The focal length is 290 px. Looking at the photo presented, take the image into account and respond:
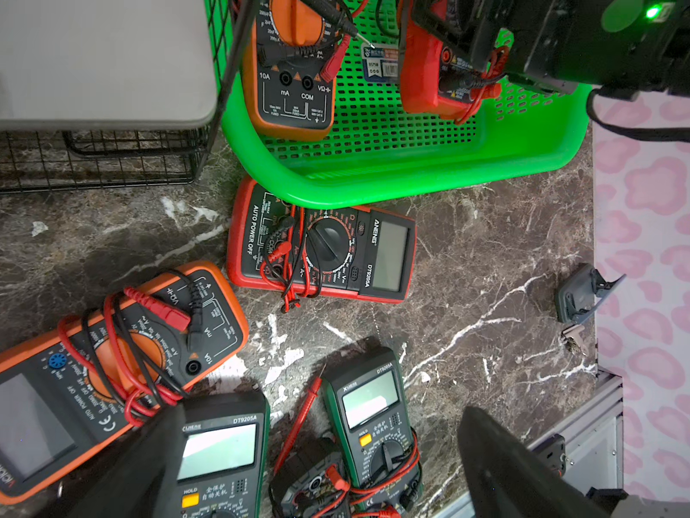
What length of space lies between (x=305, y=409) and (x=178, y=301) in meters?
0.163

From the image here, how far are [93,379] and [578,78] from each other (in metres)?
0.342

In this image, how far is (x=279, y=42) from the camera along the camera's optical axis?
0.214m

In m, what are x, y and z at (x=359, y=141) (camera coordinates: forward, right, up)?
(0.300, 0.013, 0.113)

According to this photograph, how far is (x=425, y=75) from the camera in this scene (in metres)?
0.235

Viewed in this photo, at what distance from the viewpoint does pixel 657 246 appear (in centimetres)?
56.4

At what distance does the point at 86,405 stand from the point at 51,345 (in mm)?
42

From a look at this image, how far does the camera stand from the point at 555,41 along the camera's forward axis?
0.179 metres

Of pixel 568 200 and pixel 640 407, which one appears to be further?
pixel 640 407

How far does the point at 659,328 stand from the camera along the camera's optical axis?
0.582 metres

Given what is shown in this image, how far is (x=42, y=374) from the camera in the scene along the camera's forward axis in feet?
0.526

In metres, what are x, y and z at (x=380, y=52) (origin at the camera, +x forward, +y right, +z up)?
(0.304, 0.035, 0.201)

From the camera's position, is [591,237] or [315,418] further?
[591,237]

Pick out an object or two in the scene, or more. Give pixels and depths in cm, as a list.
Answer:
- orange multimeter (293, 80): 22.9 cm

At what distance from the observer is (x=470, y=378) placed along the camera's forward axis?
41.7cm

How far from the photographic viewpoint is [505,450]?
7.9 centimetres

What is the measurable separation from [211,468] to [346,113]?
324 millimetres

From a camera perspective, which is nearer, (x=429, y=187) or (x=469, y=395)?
(x=429, y=187)
